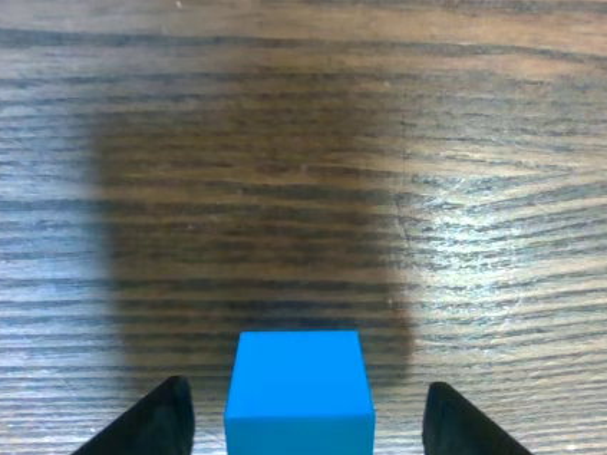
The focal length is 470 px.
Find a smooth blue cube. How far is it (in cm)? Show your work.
Position in the image: (300, 412)
Edges: (226, 423), (373, 423)
Span in pixels = 373 - 226 = 147 px
Physical span ≈ 2.5 cm
Distance from the camera = focal length × physical span / span in pixels = 470 × 2.5 / 147 = 8.0 cm
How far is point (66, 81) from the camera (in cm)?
8.2
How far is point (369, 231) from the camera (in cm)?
9.4
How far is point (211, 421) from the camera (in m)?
0.111
